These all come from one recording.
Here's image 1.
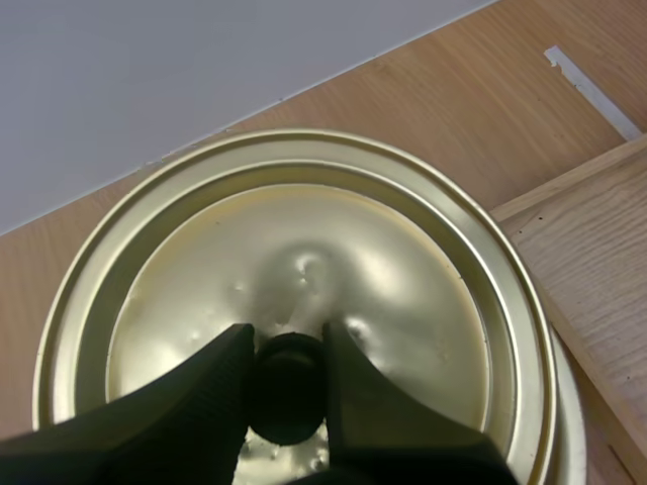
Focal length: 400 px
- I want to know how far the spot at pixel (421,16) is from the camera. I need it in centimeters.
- About 28.9cm
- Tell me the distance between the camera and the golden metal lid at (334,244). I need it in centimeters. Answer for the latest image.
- About 14.2cm
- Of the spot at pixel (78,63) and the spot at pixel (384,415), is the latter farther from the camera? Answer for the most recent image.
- No
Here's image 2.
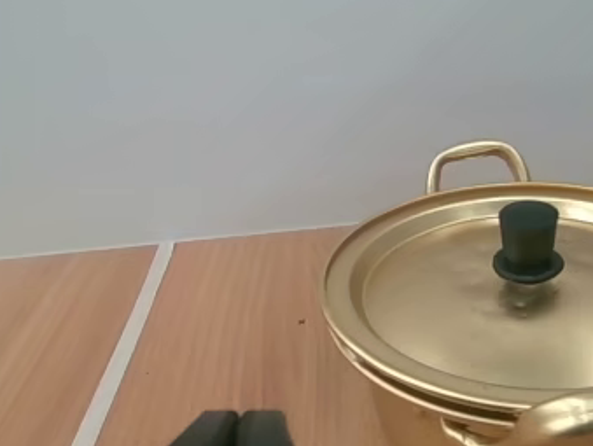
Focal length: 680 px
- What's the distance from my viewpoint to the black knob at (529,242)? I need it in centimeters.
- About 26.1cm
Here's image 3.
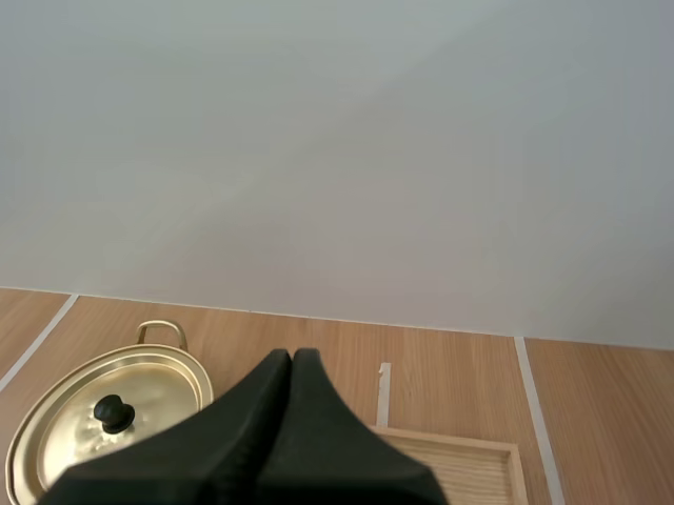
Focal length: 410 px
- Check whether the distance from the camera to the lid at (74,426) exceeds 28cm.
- Yes
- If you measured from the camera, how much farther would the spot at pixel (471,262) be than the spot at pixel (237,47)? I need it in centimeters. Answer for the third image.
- About 11.5cm
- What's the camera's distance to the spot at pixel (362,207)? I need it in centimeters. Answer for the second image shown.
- About 49.4cm
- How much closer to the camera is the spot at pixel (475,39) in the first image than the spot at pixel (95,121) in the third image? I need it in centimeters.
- 10.5cm
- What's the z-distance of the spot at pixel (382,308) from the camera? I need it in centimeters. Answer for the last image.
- About 51.9cm
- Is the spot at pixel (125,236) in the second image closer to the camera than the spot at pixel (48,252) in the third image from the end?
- No
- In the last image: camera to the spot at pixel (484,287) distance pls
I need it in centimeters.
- About 47.0cm
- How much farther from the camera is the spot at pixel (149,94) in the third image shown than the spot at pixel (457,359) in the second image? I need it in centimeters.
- 13.2cm
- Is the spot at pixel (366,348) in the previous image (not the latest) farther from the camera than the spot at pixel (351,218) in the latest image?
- No
